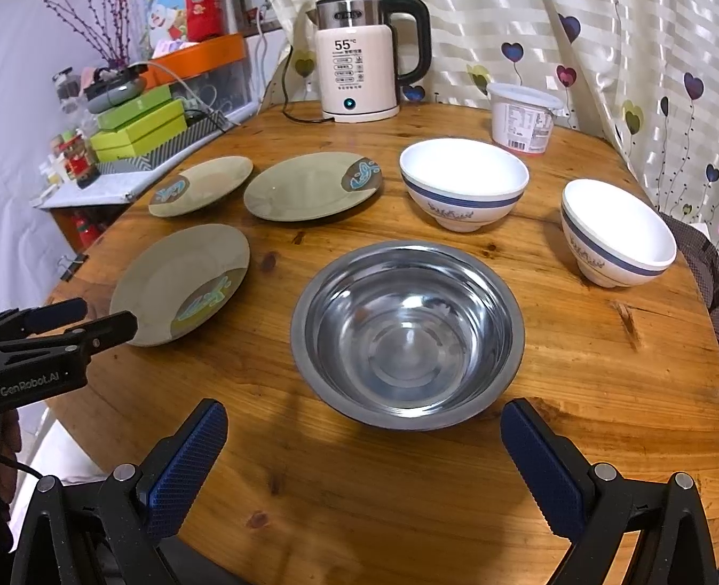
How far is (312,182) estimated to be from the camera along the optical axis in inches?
13.99

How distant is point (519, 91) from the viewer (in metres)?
0.38

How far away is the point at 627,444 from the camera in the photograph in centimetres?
13.7

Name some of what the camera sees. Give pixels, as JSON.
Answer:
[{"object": "blue band", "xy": [464, 202]}]

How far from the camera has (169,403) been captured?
0.19 metres

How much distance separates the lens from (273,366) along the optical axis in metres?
0.21

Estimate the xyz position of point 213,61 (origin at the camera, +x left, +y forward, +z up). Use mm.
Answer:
(342, 573, 547)

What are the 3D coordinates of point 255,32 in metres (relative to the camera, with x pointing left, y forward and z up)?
(0.269, 0.625, 0.679)

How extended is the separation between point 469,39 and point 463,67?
2.80 inches

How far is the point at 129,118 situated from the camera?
478 mm

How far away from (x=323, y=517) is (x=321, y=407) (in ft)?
0.22

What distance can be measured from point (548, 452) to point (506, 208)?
20.7 centimetres

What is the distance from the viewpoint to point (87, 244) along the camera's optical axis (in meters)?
0.83

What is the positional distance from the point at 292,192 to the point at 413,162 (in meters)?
0.14

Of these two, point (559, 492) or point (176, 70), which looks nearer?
point (559, 492)

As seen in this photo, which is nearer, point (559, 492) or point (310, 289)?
point (559, 492)

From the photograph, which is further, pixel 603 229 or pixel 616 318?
pixel 603 229

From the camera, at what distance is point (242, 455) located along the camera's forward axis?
16.6 centimetres
